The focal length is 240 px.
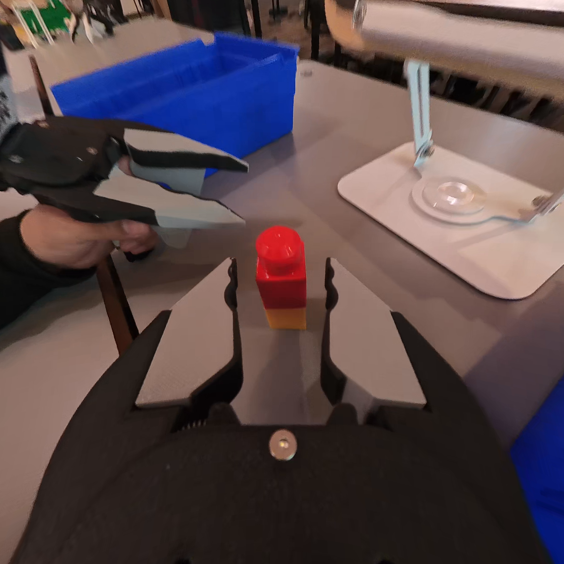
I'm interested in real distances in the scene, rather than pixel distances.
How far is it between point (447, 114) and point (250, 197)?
1.170ft

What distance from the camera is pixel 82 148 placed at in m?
0.170

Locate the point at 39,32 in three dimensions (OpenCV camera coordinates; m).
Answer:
(-1.237, -1.273, 1.209)

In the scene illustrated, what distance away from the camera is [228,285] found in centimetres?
10.6

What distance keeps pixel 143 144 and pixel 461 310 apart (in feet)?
0.980

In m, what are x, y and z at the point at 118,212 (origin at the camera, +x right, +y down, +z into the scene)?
(-0.109, -0.046, 0.157)

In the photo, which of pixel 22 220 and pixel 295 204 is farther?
pixel 295 204

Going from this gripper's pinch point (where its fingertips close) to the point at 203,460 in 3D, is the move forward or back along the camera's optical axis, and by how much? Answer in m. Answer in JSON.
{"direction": "back", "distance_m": 0.105}

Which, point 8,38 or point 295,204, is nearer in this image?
point 295,204

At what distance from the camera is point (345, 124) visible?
1.303 feet

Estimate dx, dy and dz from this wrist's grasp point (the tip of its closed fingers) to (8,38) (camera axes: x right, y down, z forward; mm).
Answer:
(-1513, -1336, 1157)

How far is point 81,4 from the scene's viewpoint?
93.6 cm

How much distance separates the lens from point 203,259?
26.2cm

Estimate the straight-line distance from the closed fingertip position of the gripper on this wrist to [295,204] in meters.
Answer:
0.168

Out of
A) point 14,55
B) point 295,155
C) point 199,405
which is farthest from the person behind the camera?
point 14,55

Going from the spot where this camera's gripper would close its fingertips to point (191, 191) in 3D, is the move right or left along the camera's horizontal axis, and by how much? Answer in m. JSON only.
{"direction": "left", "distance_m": 0.092}

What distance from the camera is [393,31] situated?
159mm

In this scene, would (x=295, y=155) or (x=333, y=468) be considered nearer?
(x=333, y=468)

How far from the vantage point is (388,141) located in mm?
357

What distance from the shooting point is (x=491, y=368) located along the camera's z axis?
17.4 centimetres

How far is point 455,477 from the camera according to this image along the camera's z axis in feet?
0.158

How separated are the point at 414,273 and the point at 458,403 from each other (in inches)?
7.38

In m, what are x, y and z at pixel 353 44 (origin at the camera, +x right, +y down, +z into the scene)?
(0.061, -0.203, 0.203)

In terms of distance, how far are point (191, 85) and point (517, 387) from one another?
598mm

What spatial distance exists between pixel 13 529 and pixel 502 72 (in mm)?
402

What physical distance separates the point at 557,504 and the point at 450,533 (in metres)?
0.096

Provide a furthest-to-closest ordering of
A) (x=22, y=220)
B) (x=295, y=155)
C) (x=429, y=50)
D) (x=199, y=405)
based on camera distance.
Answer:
(x=295, y=155)
(x=22, y=220)
(x=429, y=50)
(x=199, y=405)
